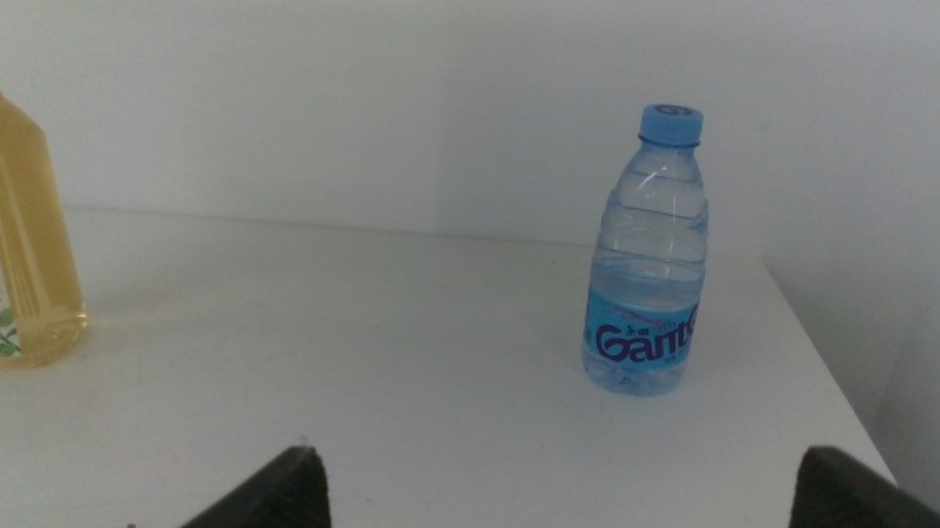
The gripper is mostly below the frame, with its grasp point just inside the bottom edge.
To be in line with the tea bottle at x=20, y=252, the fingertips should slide 26.9cm left.
